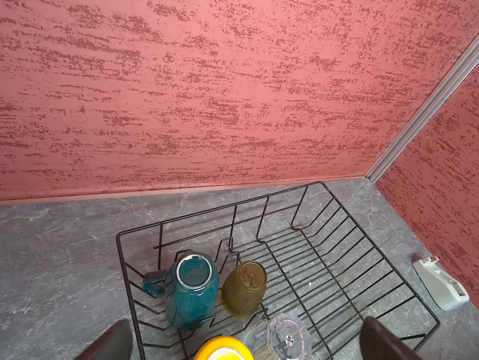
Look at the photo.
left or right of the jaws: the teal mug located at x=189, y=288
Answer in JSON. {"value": "left"}
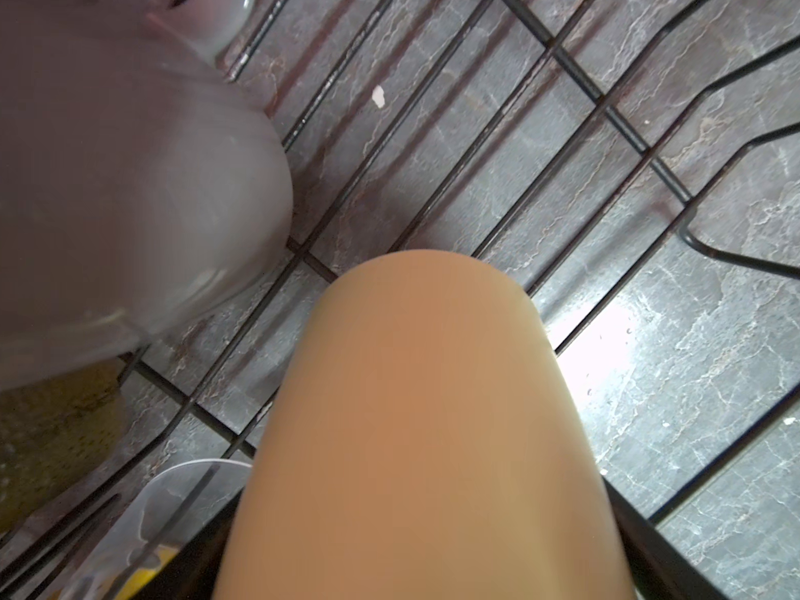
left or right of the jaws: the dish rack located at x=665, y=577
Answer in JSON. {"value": "right"}
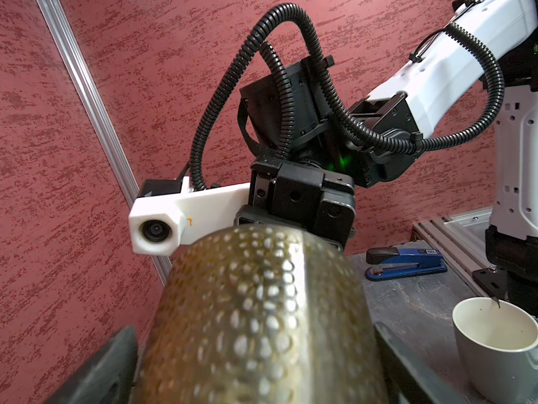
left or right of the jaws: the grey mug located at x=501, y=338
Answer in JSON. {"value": "right"}
